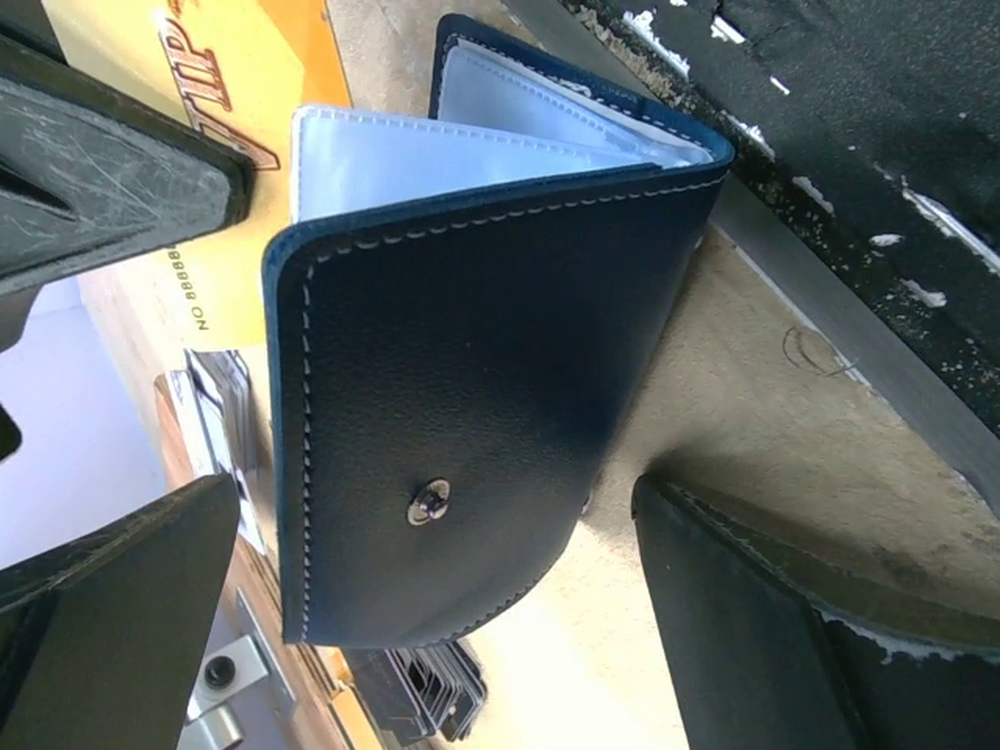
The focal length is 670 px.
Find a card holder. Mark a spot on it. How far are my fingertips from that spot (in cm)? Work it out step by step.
Where the fingertips would meet: pixel (433, 491), depth: about 14.8 cm
Card holder: pixel (480, 257), depth: about 8.1 cm
Ahead = object depth - fingertip depth = 8.1 - 14.8 = -6.7 cm
Right of the fingertips: about 0.9 cm
Down from the fingertips: about -3.9 cm
Distance = sqrt(ahead^2 + right^2 + down^2) = sqrt((-6.7)^2 + 0.9^2 + (-3.9)^2) = 7.8 cm
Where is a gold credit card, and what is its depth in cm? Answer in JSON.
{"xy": [222, 61], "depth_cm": 11.4}
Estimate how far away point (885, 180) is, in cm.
9.1
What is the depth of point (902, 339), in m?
0.098
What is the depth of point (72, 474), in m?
0.754
